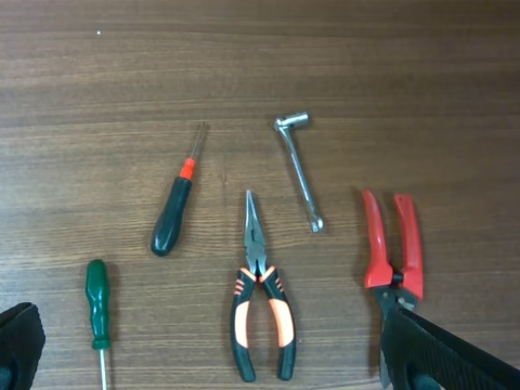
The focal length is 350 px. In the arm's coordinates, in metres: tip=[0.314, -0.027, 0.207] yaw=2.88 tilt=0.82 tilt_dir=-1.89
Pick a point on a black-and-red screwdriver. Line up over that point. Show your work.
Black-and-red screwdriver: at (173, 206)
Spot straight below the gripper: (195, 334)
Gap right in the image ≈ -0.023 m
Gap up in the image ≈ 0.109 m
Image right, in the arm's axes = (cos(yaw), sin(yaw)) = (cos(2.88), sin(2.88)) = (-0.966, 0.259)
Image up, in the arm's axes = (-sin(yaw), cos(yaw)) = (-0.259, -0.966)
Move = gap right * image right + gap up * image up = -0.023 * (-0.966, 0.259) + 0.109 * (-0.259, -0.966) = (-0.006, -0.111) m
New position = tip + move = (0.314, -0.027) + (-0.006, -0.111) = (0.308, -0.138) m
Distance to move = sqrt((-0.006)^2 + (-0.111)^2) = 0.111 m
Lined up already (within 0.02 m)? 0.111 >= 0.02, so no
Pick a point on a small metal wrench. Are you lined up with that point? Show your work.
Small metal wrench: at (306, 193)
Spot straight below the gripper: (195, 334)
Gap right in the image ≈ 0.106 m
Gap up in the image ≈ 0.131 m
Image right, in the arm's axes = (cos(yaw), sin(yaw)) = (cos(2.88), sin(2.88)) = (-0.966, 0.259)
Image up, in the arm's axes = (-sin(yaw), cos(yaw)) = (-0.259, -0.966)
Move = gap right * image right + gap up * image up = 0.106 * (-0.966, 0.259) + 0.131 * (-0.259, -0.966) = (-0.136, -0.099) m
New position = tip + move = (0.314, -0.027) + (-0.136, -0.099) = (0.178, -0.126) m
Distance to move = sqrt((-0.136)^2 + (-0.099)^2) = 0.168 m
Lined up (within 0.02 m)? 0.168 >= 0.02, so no
